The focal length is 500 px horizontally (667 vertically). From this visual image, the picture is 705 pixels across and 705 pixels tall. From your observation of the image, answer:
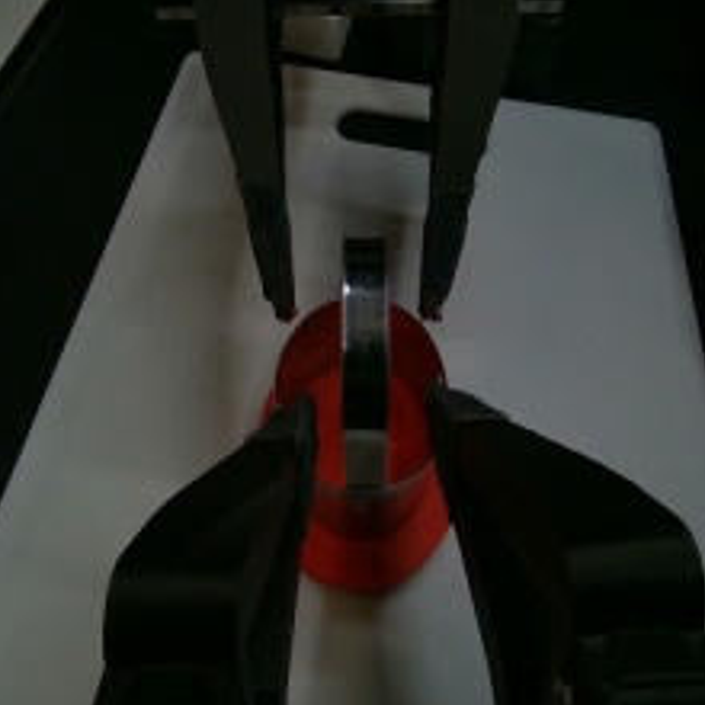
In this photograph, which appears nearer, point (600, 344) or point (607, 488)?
point (607, 488)

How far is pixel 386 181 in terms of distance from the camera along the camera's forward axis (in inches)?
10.79

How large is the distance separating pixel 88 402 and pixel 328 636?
12.6 cm

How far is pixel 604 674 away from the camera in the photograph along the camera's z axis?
0.224 ft

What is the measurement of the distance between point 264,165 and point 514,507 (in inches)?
4.35

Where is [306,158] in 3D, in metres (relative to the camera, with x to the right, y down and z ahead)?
(-0.026, -0.081, 0.279)

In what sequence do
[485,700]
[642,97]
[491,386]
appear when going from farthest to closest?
[642,97] > [491,386] > [485,700]

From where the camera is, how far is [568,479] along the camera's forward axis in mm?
89

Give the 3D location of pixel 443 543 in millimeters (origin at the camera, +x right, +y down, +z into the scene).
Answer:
(35, 55, 194)

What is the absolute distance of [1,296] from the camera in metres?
0.234

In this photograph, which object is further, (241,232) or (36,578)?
(241,232)

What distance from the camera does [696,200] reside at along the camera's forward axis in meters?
0.280

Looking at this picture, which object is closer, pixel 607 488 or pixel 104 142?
pixel 607 488

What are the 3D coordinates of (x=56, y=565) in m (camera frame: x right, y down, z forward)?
(-0.111, 0.060, 0.185)

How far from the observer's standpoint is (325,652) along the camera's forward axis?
177mm

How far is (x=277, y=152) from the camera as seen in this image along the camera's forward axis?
157 mm

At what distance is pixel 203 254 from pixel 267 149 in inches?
4.05

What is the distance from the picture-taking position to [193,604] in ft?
0.229

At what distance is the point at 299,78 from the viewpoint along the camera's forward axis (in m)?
0.309

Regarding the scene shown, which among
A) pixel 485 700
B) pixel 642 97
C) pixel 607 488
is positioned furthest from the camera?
pixel 642 97

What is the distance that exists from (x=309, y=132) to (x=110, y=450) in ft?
0.551

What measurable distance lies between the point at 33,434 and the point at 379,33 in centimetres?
27.2

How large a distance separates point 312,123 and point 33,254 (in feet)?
0.513
